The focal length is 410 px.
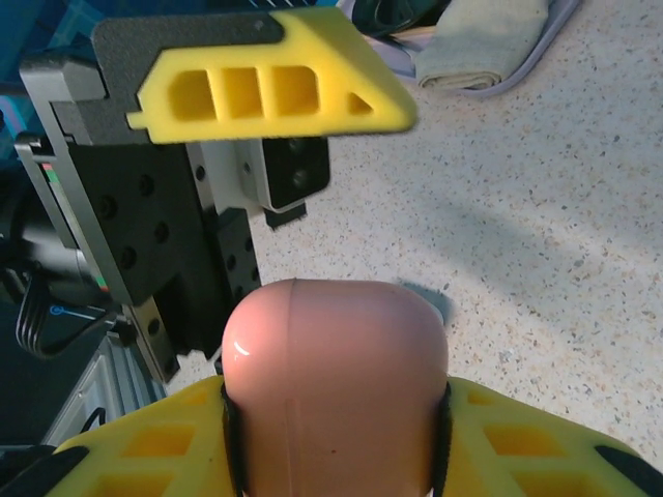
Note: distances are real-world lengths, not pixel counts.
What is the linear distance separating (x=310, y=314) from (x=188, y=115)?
0.052 meters

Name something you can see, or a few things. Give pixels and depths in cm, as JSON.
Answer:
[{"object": "pink case", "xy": [337, 373], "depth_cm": 7.6}]

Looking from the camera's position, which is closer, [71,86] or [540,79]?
[71,86]

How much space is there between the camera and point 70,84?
8.9 cm

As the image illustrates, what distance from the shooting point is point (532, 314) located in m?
0.248

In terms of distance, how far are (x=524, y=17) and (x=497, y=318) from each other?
23.0cm

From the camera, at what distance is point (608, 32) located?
28.0 cm

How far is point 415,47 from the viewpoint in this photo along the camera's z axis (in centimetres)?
39.4

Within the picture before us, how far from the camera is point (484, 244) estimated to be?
11.24 inches

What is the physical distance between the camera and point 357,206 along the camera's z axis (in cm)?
38.4

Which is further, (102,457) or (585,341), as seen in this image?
(585,341)

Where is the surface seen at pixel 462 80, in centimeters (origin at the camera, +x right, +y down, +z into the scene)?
(10.2, -13.6, 31.8)

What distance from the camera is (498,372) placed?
0.817 feet

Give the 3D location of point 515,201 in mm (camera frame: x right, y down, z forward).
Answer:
(127, -36, 282)

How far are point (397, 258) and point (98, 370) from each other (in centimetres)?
55.7

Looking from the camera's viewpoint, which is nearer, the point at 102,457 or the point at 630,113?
the point at 102,457

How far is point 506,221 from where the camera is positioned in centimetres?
28.1

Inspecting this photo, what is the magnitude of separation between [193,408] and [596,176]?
0.890 feet
